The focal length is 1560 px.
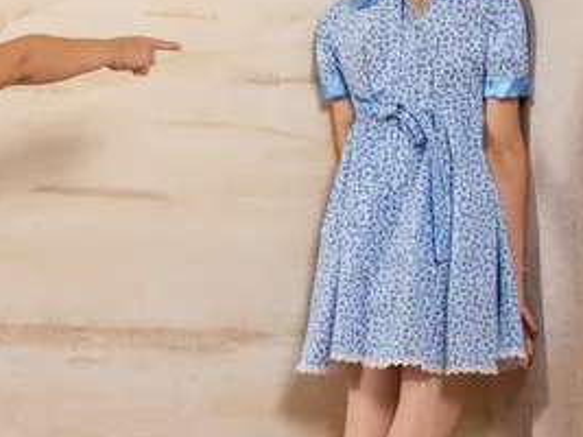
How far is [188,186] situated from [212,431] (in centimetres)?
35

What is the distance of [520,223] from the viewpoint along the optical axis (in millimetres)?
2090

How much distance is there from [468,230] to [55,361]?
0.61 m

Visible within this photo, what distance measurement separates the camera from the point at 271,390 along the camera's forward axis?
224 centimetres

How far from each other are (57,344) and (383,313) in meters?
0.48

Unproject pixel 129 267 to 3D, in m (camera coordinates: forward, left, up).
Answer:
(2.22, 0.23, -0.07)

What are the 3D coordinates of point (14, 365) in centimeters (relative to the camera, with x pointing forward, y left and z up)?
(219, 39, -21)

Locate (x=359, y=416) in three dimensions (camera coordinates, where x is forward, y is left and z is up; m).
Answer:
(2.12, -0.09, -0.26)

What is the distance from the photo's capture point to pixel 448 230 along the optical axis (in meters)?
2.05

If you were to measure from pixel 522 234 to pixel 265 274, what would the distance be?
38 cm

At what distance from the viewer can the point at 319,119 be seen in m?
2.26

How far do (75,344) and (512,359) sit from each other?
608 mm

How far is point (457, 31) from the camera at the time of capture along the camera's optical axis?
2.10m

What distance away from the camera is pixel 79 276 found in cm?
221

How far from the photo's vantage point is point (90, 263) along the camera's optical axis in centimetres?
221

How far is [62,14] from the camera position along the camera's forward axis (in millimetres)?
2213

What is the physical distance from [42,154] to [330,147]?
42 cm

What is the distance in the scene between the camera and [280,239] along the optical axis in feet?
7.37
